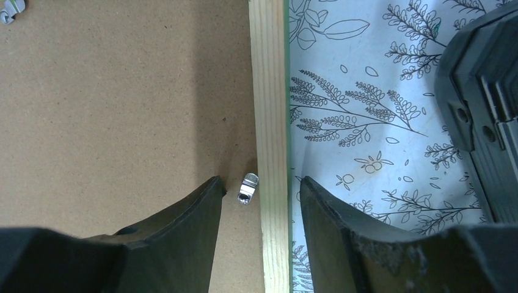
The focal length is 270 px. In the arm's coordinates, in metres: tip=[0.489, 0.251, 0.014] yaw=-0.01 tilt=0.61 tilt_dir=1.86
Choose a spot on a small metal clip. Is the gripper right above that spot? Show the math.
Small metal clip: pixel (248, 185)
Going straight down, the gripper lands at: (260, 181)
Offset right in the image: about -0.008 m
Offset up in the image: about -0.005 m
Image right, in the arm's axes = (cos(yaw), sin(yaw)) = (cos(-0.01), sin(-0.01)) = (1.000, -0.010)
Image up, in the arm's axes = (-sin(yaw), cos(yaw)) = (0.010, 1.000)
Move = offset right * image right + offset up * image up = -0.008 * (1.000, -0.010) + (-0.005) * (0.010, 1.000) = (-0.008, -0.005) m
New position = tip + move = (0.489, 0.251) + (-0.008, -0.005) = (0.481, 0.246) m
Length of the move = sqrt((-0.008)^2 + (-0.005)^2) = 0.009 m
Lined up (within 0.02 m)? 0.009 < 0.02, so yes
